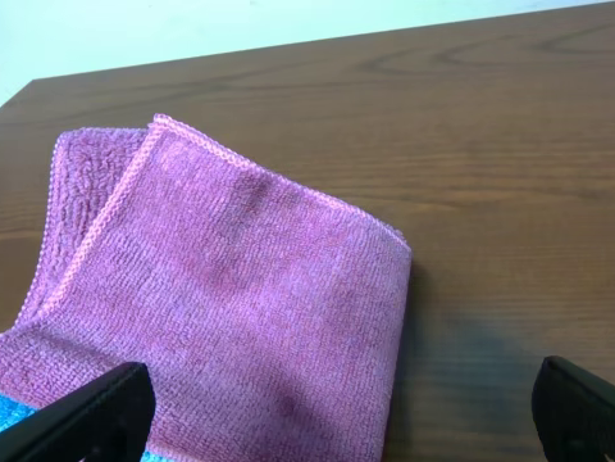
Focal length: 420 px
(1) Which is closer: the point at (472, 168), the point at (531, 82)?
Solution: The point at (472, 168) is nearer the lens.
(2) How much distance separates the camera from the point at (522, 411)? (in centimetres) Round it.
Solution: Looks like 20 centimeters.
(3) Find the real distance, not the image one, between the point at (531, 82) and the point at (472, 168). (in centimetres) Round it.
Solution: I get 15 centimeters.
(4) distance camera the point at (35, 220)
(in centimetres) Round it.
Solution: Looks like 41 centimeters.
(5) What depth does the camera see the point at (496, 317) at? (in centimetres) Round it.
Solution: 24 centimeters.
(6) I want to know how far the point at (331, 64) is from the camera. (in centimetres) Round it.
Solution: Somewhere near 51 centimeters.
